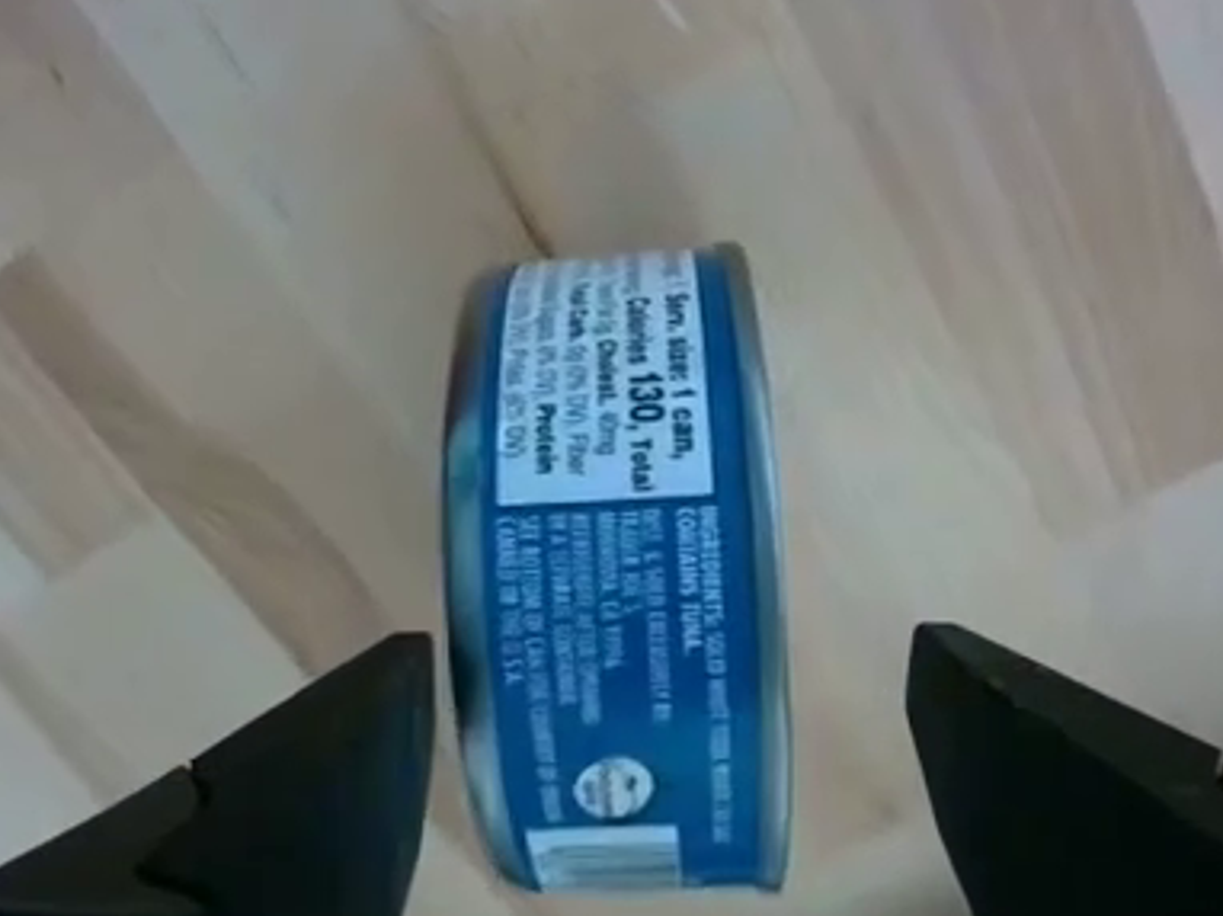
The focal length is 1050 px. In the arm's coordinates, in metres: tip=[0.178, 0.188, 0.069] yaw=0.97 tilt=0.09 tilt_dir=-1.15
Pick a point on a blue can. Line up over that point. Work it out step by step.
Blue can: pixel (616, 565)
Spot straight below the gripper: (699, 687)
Gap right in the picture ≈ -0.009 m
Gap up in the picture ≈ 0.016 m
Picture right, in the arm's axes = (cos(yaw), sin(yaw)) = (cos(0.97), sin(0.97)) = (0.565, 0.825)
Picture up, in the arm's axes = (-sin(yaw), cos(yaw)) = (-0.825, 0.565)
Move = gap right * picture right + gap up * picture up = -0.009 * (0.565, 0.825) + 0.016 * (-0.825, 0.565) = (-0.018, 0.002) m
New position = tip + move = (0.178, 0.188) + (-0.018, 0.002) = (0.160, 0.190) m
Distance to move = sqrt((-0.018)^2 + 0.002^2) = 0.018 m
Lined up already (within 0.02 m)? 0.018 < 0.02, so yes
